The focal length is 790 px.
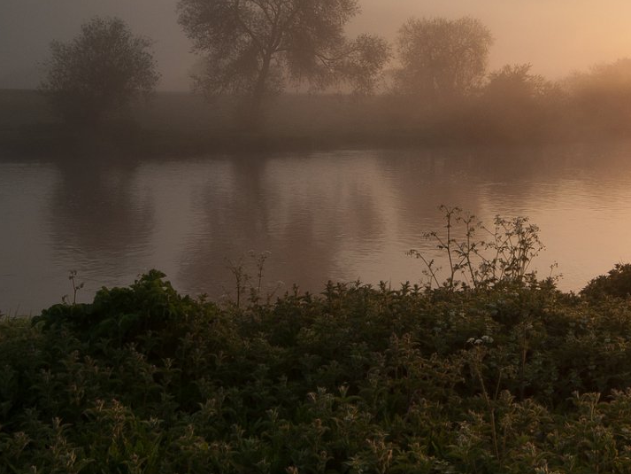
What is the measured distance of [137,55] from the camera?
4095 cm

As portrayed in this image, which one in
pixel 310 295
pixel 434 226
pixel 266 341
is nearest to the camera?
pixel 266 341

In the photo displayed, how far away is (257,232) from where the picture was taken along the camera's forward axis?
19.3 m

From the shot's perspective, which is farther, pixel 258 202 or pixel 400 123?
pixel 400 123

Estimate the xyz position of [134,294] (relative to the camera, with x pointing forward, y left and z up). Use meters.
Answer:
(8.10, 1.68, -0.51)

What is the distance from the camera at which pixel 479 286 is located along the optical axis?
1012 centimetres

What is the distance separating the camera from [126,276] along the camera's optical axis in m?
14.6

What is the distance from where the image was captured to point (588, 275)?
13.7m

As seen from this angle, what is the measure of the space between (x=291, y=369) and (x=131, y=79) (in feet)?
117

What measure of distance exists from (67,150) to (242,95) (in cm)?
1008

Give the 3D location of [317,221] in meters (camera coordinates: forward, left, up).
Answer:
(20.37, -0.13, 0.44)

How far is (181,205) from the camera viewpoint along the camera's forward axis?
23453 mm

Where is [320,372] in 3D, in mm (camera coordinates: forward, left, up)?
(7080, -85, -1132)

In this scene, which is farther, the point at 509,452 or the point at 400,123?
the point at 400,123

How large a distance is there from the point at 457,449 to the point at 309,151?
36148 millimetres

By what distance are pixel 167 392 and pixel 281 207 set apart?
1593 cm

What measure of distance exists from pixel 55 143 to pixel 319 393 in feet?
117

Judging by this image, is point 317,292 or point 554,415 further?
point 317,292

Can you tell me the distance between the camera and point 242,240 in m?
18.3

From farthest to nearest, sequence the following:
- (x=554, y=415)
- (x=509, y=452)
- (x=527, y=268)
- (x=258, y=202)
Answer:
(x=258, y=202), (x=527, y=268), (x=554, y=415), (x=509, y=452)

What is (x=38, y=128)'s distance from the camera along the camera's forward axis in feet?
134

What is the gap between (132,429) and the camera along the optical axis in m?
6.04

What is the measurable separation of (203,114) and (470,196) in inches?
1017
